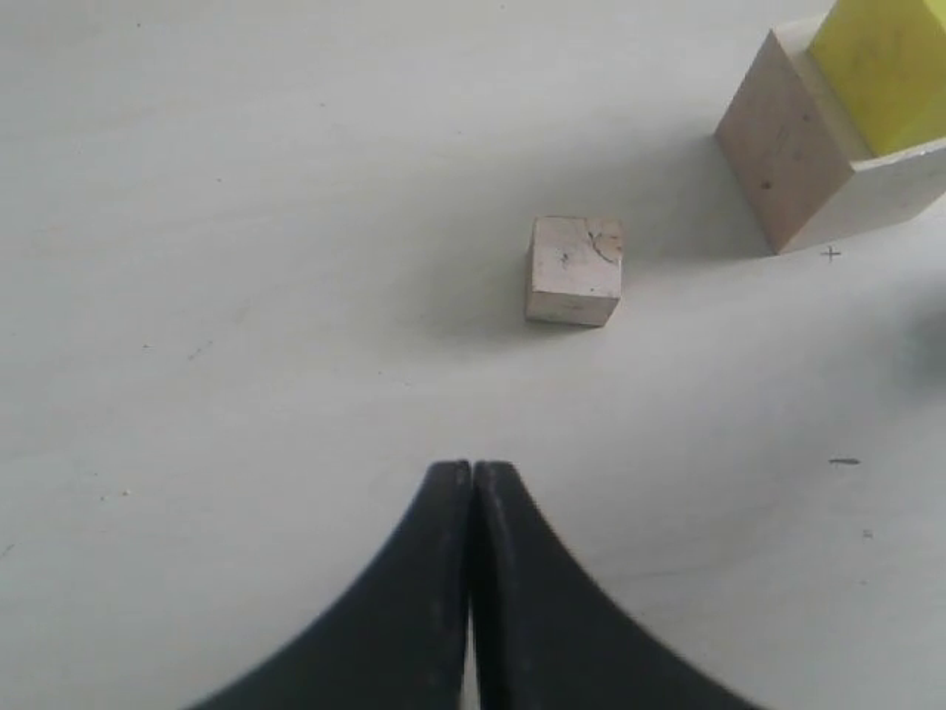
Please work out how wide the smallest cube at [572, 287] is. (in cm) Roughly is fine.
4 cm.
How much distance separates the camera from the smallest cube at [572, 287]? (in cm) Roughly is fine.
32 cm.
